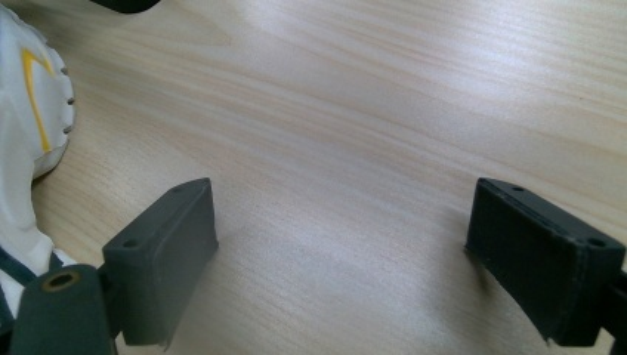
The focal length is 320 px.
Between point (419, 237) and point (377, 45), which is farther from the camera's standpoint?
point (377, 45)

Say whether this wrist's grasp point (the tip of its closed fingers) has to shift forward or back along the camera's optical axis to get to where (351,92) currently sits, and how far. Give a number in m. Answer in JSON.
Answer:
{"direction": "forward", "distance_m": 0.020}

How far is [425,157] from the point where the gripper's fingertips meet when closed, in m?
0.035

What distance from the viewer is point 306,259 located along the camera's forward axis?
0.100 meters

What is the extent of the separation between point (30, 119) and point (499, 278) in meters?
0.150

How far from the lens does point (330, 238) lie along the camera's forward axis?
0.104 m

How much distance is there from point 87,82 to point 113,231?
0.073 metres

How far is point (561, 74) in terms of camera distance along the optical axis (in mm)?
135

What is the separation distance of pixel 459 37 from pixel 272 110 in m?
0.093

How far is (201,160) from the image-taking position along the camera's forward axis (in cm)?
11.8

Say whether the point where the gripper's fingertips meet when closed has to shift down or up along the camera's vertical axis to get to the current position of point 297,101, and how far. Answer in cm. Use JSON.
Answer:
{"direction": "up", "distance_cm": 3.7}

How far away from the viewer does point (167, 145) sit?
121 millimetres

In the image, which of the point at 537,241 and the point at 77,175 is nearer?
the point at 537,241

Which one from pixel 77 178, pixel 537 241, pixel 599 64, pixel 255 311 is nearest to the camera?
pixel 537 241

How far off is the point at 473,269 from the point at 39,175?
14.8 centimetres

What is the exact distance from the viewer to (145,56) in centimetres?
14.4

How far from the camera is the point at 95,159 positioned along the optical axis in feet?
0.390

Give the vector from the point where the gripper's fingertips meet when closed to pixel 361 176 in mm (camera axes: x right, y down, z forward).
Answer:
(8, -7, 2)

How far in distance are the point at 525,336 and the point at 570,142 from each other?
75mm

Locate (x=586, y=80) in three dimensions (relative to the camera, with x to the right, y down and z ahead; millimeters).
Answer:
(115, -40, 134)

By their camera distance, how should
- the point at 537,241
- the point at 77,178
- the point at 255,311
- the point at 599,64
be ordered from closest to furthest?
the point at 537,241, the point at 255,311, the point at 77,178, the point at 599,64

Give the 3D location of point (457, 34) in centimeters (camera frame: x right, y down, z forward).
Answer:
(6.7, -6.6, 14.8)

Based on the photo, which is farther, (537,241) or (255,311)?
(255,311)

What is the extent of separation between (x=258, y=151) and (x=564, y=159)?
112 mm

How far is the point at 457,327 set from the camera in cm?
9.1

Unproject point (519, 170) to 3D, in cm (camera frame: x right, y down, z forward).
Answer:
(7.4, -0.2, 11.4)

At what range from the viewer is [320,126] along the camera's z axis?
0.408 ft
